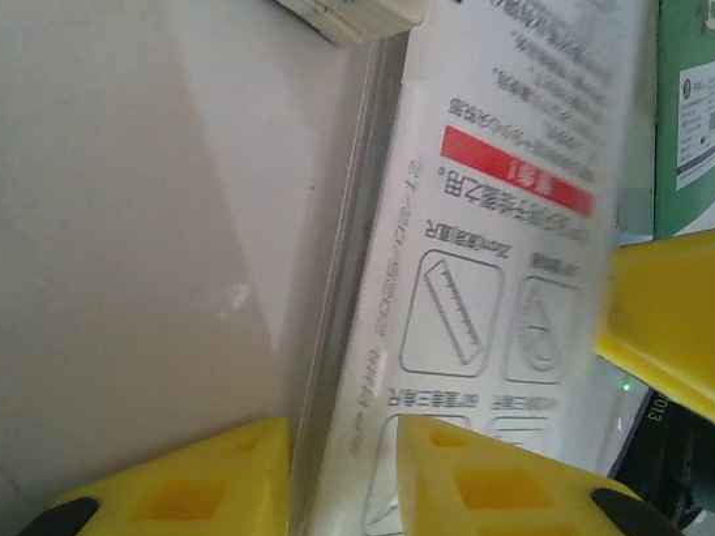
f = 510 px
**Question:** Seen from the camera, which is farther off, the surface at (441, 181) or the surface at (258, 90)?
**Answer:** the surface at (441, 181)

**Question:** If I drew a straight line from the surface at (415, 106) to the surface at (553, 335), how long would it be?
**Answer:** 0.078 metres

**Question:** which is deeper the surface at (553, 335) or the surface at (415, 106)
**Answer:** the surface at (553, 335)

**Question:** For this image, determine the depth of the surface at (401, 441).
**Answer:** 0.086 metres

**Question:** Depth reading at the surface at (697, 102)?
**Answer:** 0.190 metres

